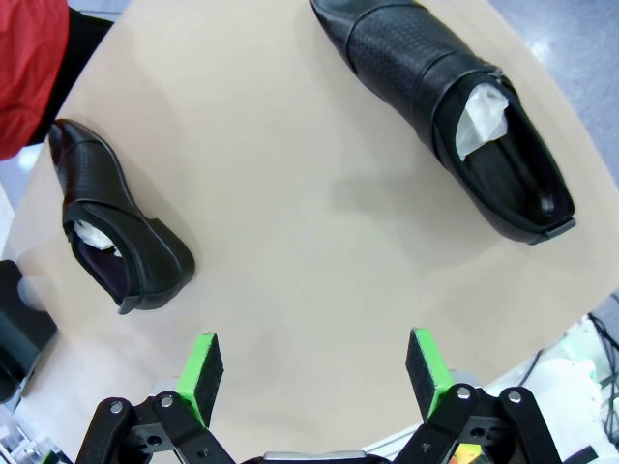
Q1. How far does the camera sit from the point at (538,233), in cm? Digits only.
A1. 18.8

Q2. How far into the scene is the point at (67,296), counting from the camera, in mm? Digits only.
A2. 446

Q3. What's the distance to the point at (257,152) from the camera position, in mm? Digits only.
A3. 319

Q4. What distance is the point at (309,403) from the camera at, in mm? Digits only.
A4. 380

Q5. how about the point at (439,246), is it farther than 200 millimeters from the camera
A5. yes

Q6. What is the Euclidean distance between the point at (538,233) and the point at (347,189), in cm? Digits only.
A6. 16.8

